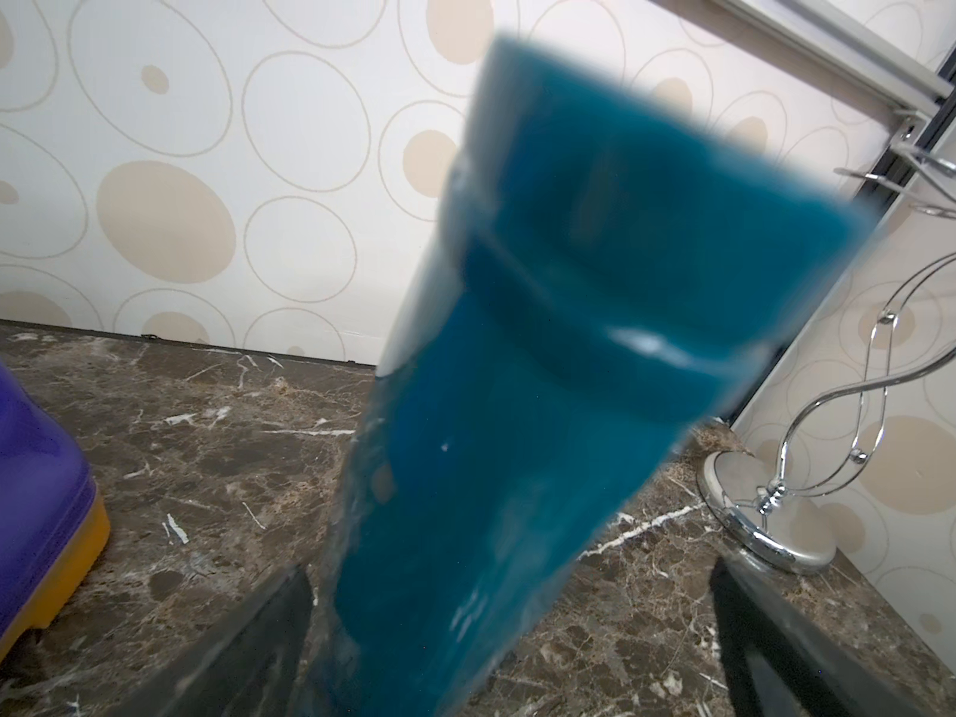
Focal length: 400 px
- How far must you still advance to be level with the ribbed yellow sole near column 61, row 581? (in m) Leave out the unit.
= 0.071
- Which direction and how far sideways to align the fingertips with the ribbed yellow sole near column 61, row 581? (in m) Leave out the unit. Count right as positive.
= -0.228
